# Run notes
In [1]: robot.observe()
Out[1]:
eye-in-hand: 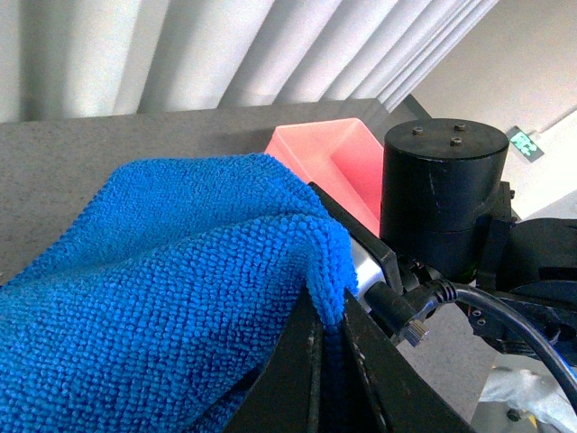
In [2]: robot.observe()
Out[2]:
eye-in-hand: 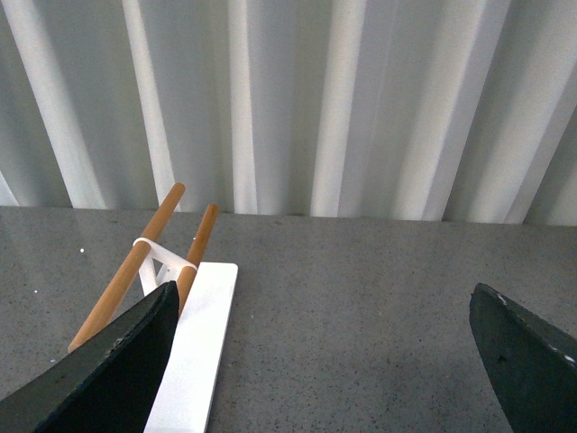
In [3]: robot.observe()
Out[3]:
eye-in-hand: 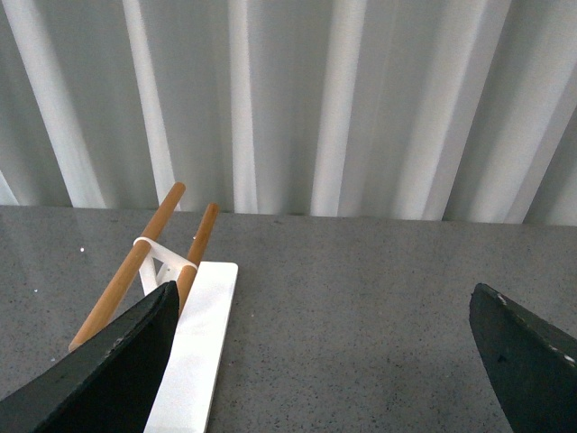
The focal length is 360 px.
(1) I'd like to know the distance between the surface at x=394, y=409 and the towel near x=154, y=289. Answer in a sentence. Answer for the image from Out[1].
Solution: The actual distance between the surface at x=394, y=409 and the towel near x=154, y=289 is close to 2.7 inches.
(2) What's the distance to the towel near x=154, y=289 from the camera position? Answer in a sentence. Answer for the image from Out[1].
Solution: The towel near x=154, y=289 appears at a camera distance of 3.9 inches.
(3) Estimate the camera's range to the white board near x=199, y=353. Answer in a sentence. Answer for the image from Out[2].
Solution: The distance between the lens and the white board near x=199, y=353 is 15.4 inches.
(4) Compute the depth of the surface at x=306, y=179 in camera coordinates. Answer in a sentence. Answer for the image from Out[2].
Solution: The camera sees the surface at x=306, y=179 at a depth of 25.6 inches.
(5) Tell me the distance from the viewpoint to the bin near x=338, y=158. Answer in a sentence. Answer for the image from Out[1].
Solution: The camera depth at the bin near x=338, y=158 is 29.2 inches.
